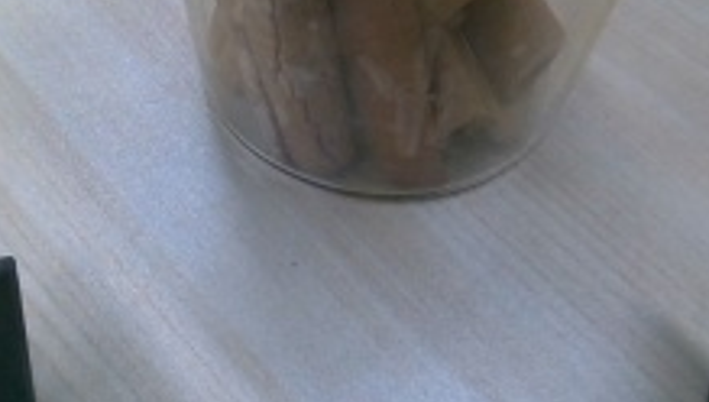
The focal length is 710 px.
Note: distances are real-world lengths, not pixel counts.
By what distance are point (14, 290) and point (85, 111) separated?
0.160 feet

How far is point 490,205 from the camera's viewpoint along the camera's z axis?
11.2 cm

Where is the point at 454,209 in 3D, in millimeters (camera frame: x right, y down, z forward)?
(15, 1, 112)

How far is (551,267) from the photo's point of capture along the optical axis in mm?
107

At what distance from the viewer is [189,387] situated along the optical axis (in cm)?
9.5

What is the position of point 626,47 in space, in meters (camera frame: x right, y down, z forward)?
(0.048, -0.027, 0.131)

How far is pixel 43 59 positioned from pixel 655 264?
0.107 meters

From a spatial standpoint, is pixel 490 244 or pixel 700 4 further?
pixel 700 4

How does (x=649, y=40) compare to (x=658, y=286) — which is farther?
(x=649, y=40)

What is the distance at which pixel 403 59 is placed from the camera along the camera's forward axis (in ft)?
0.294

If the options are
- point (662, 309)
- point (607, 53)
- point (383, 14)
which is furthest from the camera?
point (607, 53)

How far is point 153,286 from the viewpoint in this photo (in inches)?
4.01

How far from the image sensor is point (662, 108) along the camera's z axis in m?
0.124

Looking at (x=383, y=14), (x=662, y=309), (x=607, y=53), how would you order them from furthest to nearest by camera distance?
(x=607, y=53), (x=662, y=309), (x=383, y=14)

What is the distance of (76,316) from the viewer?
0.099 metres

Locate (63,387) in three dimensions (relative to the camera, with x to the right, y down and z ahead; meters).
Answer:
(-0.040, 0.026, 0.093)

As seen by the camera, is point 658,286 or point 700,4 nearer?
point 658,286

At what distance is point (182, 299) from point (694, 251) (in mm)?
78

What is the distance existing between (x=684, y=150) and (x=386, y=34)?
0.202 ft

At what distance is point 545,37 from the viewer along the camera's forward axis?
93mm

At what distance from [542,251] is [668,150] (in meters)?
0.030

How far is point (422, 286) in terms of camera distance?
0.104 m
